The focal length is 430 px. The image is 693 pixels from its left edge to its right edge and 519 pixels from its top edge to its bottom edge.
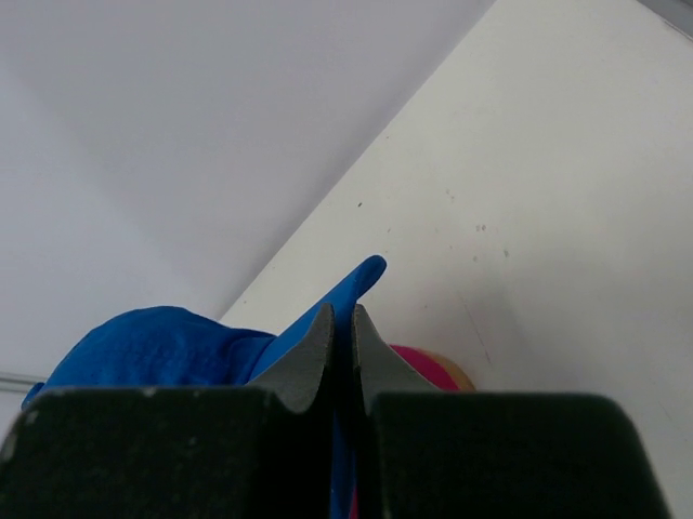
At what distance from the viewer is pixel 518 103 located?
361 mm

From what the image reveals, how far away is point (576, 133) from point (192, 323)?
28.8 centimetres

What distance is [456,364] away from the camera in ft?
1.08

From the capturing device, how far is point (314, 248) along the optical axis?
22.88 inches

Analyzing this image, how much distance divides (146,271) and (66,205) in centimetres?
16.1

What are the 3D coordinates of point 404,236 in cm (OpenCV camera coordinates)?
(5.4, -2.7, 43.1)

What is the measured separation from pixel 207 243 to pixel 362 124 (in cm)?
30.6

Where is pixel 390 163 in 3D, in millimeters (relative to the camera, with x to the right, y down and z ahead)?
(45, -115, 493)

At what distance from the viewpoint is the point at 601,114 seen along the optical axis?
29.3cm

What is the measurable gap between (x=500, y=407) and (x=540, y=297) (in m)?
0.28

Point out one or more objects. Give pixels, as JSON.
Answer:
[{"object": "brim", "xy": [347, 290]}]

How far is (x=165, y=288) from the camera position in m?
0.73

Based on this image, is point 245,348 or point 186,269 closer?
point 245,348

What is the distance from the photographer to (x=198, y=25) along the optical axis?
1.393 ft

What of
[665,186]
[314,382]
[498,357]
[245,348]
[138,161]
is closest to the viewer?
[314,382]

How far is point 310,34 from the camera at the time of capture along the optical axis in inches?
17.61

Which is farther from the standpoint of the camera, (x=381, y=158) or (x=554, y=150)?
(x=381, y=158)

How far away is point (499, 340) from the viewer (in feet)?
1.00
